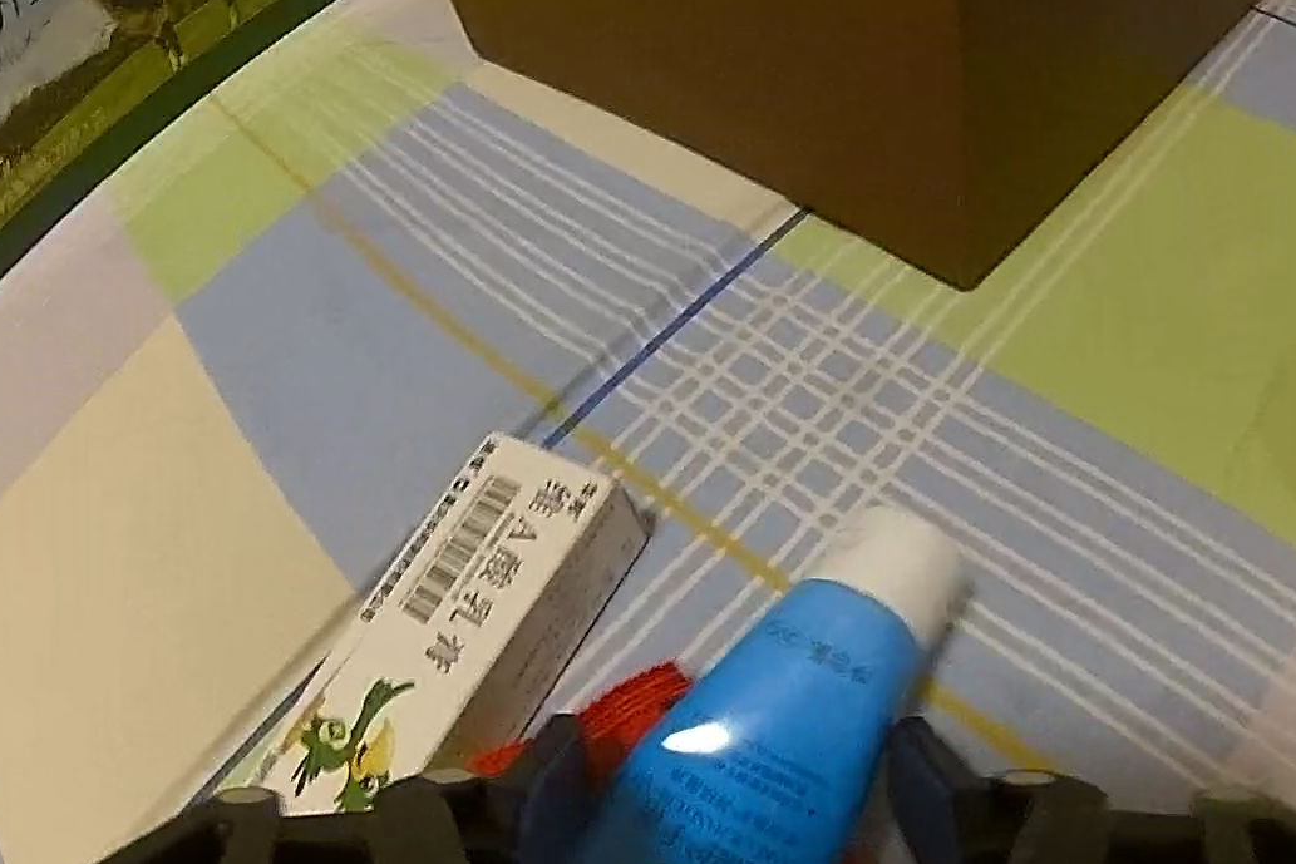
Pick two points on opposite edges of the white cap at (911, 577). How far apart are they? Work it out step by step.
True size ≈ 2.8 cm
Opposite edges: (837, 530), (956, 606)
Size in the image = sqrt((956 - 837)^2 + (606 - 530)^2) = 141 px
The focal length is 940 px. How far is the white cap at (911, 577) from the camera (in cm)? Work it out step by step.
Depth = focal length * true size / size in the image = 940 * 2.8 / 141 = 18.7 cm
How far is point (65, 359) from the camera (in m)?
0.303
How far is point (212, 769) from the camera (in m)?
0.206
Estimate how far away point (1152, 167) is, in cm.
25.1
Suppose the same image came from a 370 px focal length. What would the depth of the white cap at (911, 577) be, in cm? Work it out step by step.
Depth = focal length * true size / size in the image = 370 * 2.8 / 141 = 7.3 cm
